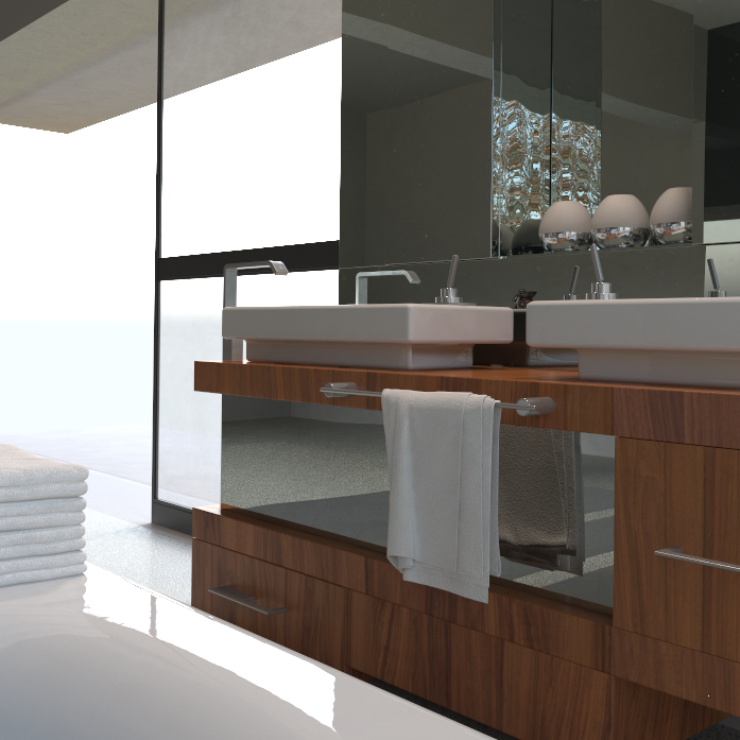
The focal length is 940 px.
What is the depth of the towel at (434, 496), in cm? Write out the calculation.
Opposite edges: (440, 392), (443, 590)
True size ≈ 37.2 cm
Size in the image = sqrt((443 - 440)^2 + (590 - 392)^2) = 198 px
Distance = focal length * true size / size in the image = 940 * 37.2 / 198 = 176.6 cm
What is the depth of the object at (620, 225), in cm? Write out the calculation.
Opposite edges: (590, 221), (649, 221)
True size ≈ 13.8 cm
Size in the image = 649 - 590 = 59 px
Distance = focal length * true size / size in the image = 940 * 13.8 / 59 = 219.9 cm
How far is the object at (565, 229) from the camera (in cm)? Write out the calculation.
Opposite edges: (539, 225), (591, 225)
True size ≈ 12.8 cm
Size in the image = 591 - 539 = 52 px
Distance = focal length * true size / size in the image = 940 * 12.8 / 52 = 231.4 cm
